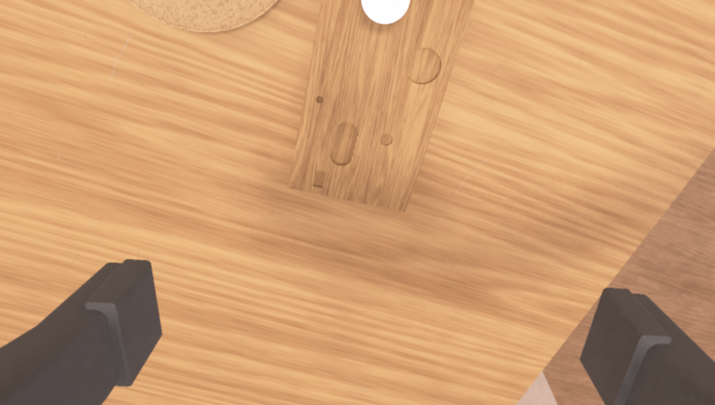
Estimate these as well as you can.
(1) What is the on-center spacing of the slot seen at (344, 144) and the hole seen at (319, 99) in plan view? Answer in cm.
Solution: 5 cm
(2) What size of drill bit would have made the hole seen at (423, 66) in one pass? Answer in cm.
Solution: 3 cm
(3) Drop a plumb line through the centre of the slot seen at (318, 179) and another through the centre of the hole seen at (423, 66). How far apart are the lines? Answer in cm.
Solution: 14 cm
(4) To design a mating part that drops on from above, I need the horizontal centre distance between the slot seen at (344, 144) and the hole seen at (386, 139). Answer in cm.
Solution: 4 cm
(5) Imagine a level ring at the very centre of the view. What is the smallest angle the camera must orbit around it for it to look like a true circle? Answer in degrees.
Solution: 28 deg
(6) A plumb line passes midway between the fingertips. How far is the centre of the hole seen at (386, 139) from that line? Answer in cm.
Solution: 7 cm
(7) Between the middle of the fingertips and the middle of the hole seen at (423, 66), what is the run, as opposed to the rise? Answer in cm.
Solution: 5 cm
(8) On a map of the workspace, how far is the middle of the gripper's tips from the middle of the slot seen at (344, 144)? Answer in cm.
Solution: 8 cm
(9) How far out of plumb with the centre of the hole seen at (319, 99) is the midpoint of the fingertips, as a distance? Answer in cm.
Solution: 5 cm
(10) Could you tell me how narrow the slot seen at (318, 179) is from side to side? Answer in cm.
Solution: 1 cm
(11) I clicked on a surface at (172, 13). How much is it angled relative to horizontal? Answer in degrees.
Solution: 23 deg
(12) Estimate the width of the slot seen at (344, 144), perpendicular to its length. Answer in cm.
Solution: 2 cm
